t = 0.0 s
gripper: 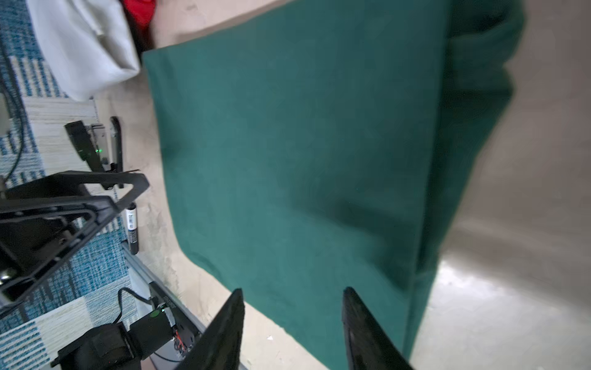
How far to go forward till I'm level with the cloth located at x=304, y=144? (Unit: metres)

0.052 meters

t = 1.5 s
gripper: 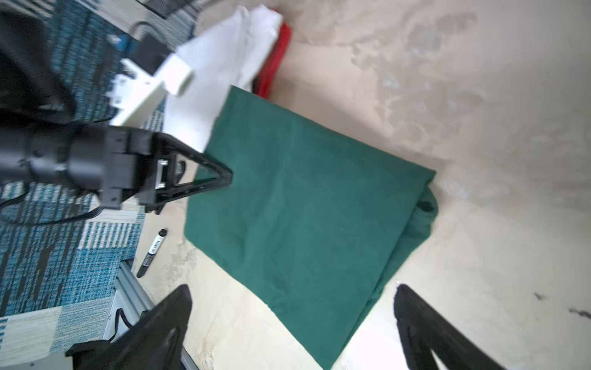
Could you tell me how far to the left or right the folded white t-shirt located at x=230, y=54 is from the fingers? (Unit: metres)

left 0.093 meters

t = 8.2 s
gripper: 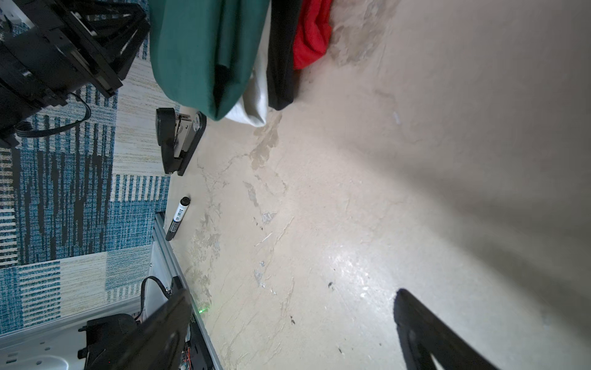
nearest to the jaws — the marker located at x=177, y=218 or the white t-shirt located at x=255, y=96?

the white t-shirt

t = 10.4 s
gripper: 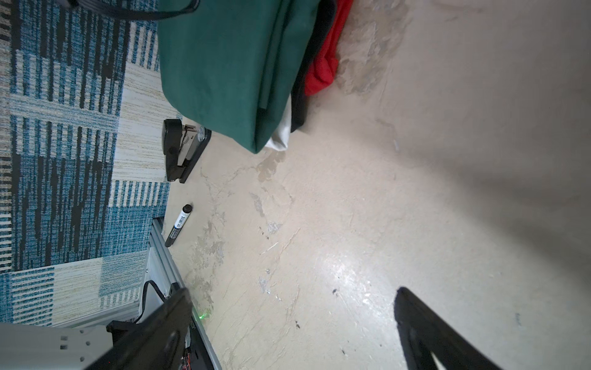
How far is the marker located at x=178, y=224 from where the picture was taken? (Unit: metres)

0.430 meters

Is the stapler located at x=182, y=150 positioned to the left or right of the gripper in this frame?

left

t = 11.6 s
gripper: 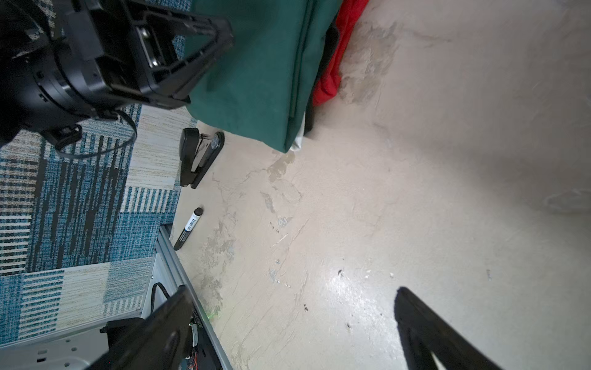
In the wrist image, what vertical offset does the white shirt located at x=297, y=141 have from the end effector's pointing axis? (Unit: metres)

up 0.018 meters

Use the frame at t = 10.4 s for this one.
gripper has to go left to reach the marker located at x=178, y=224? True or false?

true

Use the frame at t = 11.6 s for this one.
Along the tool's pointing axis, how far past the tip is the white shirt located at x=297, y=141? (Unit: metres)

0.178 meters

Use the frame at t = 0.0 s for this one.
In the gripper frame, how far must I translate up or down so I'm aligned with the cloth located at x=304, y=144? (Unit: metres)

up 0.053 meters

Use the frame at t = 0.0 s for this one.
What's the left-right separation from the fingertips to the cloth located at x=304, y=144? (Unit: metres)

right 0.008 meters

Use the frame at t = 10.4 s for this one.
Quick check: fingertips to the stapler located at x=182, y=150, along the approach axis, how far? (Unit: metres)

0.307 meters

